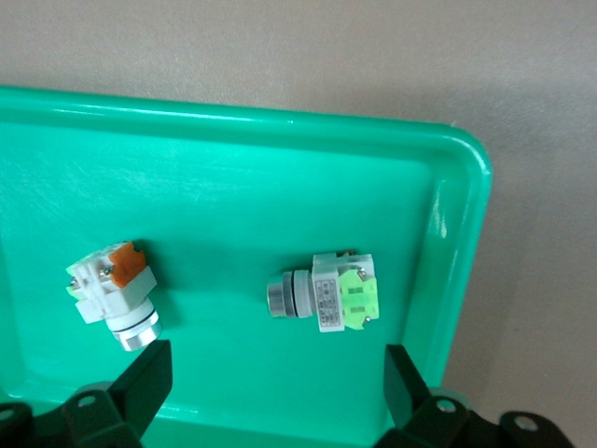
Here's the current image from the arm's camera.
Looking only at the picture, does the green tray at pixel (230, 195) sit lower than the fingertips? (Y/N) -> N
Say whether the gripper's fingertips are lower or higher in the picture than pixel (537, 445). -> higher
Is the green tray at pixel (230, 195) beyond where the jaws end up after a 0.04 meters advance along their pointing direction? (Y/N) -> Y
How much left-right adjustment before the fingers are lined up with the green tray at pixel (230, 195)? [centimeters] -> 3.2 centimeters to the left
